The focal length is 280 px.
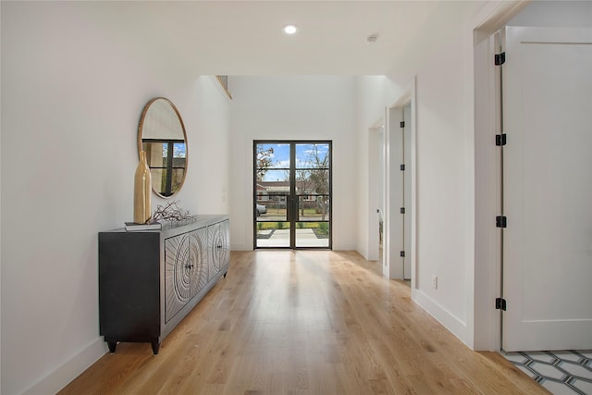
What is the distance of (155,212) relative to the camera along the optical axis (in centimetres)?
245

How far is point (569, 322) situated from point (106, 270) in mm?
3172

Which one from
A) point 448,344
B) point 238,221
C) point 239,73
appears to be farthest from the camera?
point 238,221

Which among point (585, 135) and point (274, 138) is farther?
point (274, 138)

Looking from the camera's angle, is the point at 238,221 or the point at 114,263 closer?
the point at 114,263

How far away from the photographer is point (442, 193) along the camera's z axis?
2.39 meters

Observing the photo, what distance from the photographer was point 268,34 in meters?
2.84

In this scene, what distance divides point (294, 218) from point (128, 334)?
4.09 metres

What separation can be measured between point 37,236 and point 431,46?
10.6 feet

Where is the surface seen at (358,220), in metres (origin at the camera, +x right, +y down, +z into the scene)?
(1.26, 0.47, 5.65)

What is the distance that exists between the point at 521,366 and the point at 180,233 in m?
2.53

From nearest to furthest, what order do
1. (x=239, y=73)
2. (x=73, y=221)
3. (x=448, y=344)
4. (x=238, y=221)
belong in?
(x=73, y=221)
(x=448, y=344)
(x=239, y=73)
(x=238, y=221)

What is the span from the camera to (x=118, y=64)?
6.98 feet

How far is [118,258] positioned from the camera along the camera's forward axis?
188 cm

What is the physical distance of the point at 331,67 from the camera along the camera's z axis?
360 cm

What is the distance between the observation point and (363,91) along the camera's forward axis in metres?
5.14

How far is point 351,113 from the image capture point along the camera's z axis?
18.9ft

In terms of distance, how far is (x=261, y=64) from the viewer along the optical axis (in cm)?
352

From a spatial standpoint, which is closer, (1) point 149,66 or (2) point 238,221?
(1) point 149,66

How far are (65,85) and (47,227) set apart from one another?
2.69ft

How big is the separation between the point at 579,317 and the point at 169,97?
13.1ft

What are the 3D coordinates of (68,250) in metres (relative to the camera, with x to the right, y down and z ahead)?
(-1.34, 0.31, 1.65)

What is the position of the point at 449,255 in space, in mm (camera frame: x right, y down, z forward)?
(1259, 479, 2299)
